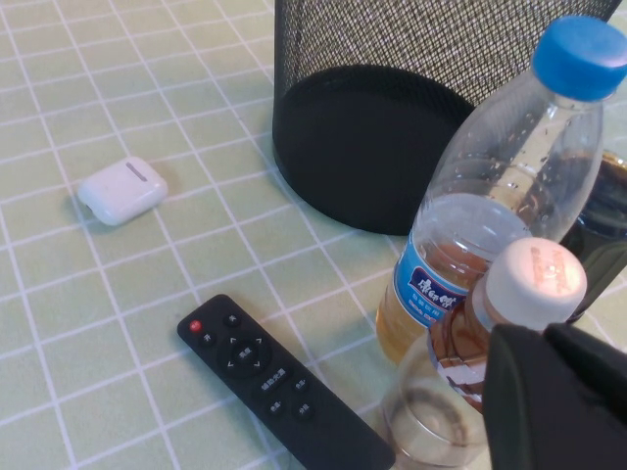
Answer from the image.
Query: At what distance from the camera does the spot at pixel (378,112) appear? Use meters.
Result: 0.501m
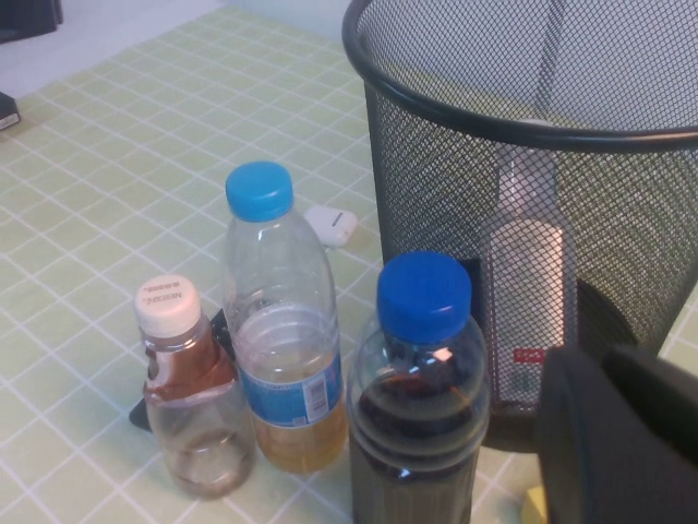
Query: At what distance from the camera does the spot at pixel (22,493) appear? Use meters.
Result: 0.454m
